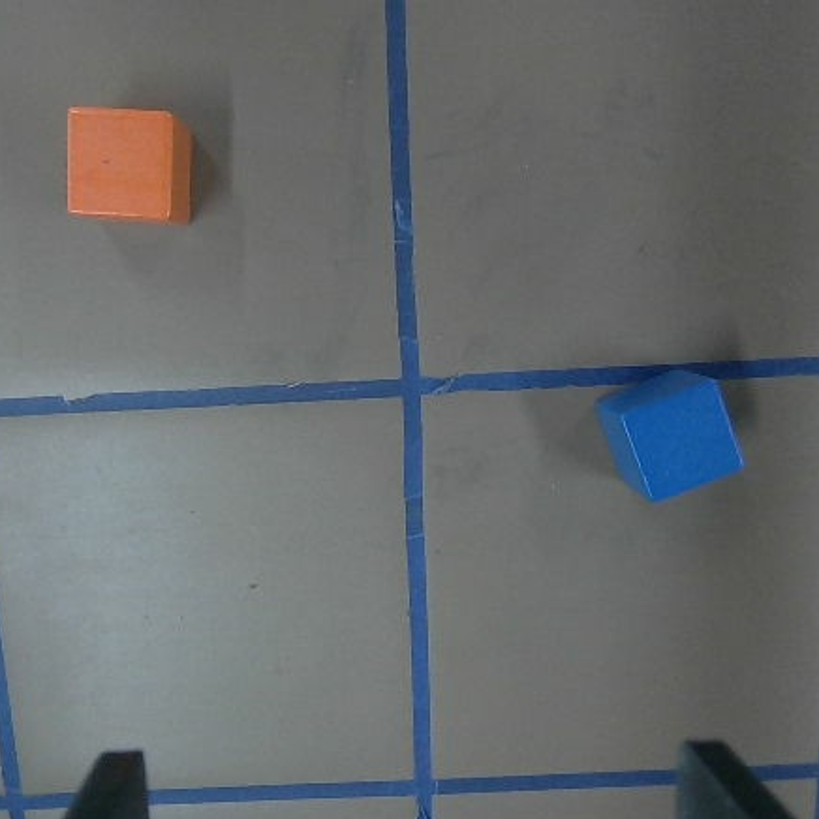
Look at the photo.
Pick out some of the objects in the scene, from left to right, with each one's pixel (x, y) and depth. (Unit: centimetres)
1. orange cube: [123, 164], 40.7 cm
2. blue cube: [669, 434], 42.3 cm

